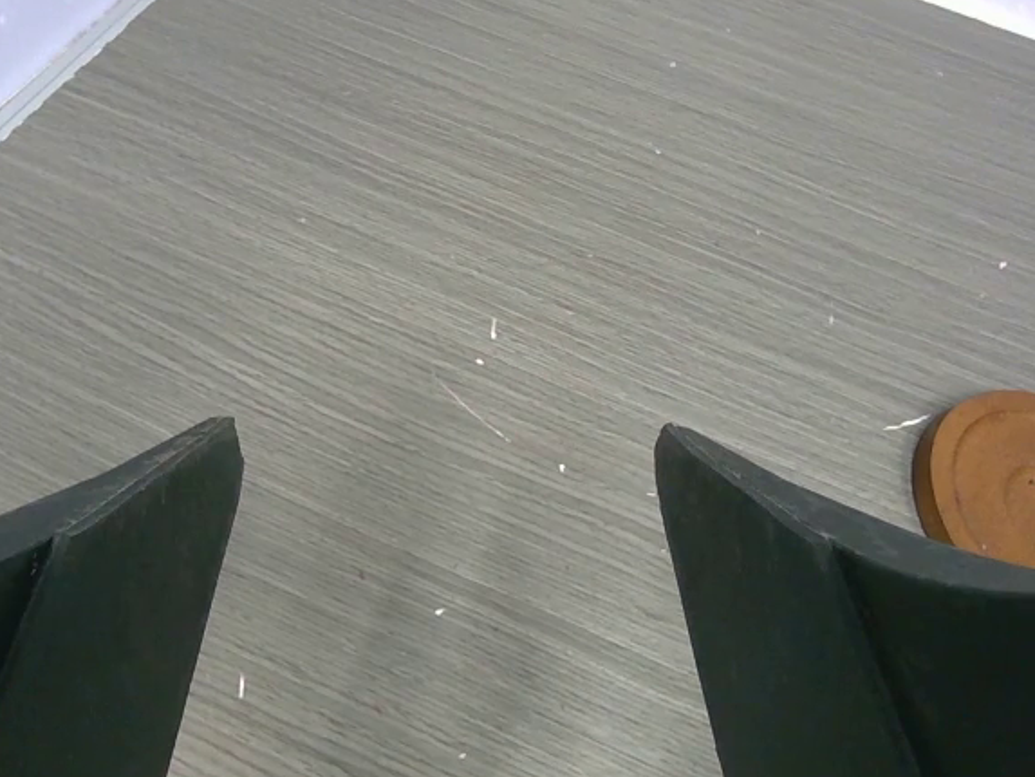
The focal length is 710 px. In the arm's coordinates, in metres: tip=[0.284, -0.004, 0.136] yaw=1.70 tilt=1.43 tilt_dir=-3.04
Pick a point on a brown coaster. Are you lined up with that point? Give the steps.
Brown coaster: pixel (983, 474)
Going straight down, the gripper lands at: (401, 579)
Gap right in the picture ≈ 0.238 m
Gap up in the picture ≈ 0.046 m
Picture right, in the arm's axes = (cos(yaw), sin(yaw)) = (cos(1.70), sin(1.70)) = (-0.129, 0.992)
Picture up, in the arm's axes = (-sin(yaw), cos(yaw)) = (-0.992, -0.129)
Move = gap right × picture right + gap up × picture up = 0.238 × (-0.129, 0.992) + 0.046 × (-0.992, -0.129) = (-0.076, 0.230) m
New position = tip + move = (0.284, -0.004) + (-0.076, 0.230) = (0.208, 0.226) m
Distance to move = √((-0.076)² + 0.230²) = 0.242 m
Lined up (within 0.02 m)? 0.242 ≥ 0.02, so no
